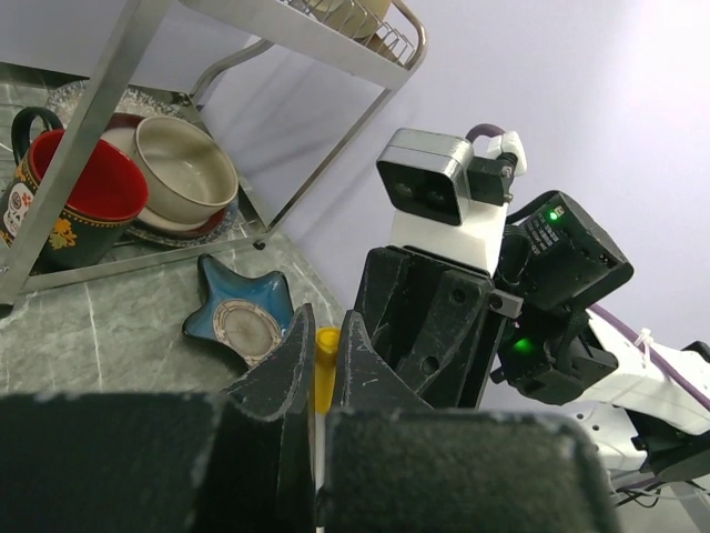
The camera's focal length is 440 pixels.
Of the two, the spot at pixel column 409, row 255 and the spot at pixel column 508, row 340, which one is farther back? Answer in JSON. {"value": "spot at pixel column 508, row 340"}
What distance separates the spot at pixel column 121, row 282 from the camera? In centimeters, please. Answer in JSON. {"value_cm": 51.4}
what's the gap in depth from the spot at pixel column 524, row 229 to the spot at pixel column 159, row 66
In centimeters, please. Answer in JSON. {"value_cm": 41.1}
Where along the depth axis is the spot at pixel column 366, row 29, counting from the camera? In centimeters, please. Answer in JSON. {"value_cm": 44.3}
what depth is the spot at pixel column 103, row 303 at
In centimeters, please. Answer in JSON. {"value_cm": 48.3}
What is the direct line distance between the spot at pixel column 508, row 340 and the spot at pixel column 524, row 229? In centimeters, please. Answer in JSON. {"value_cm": 8.6}
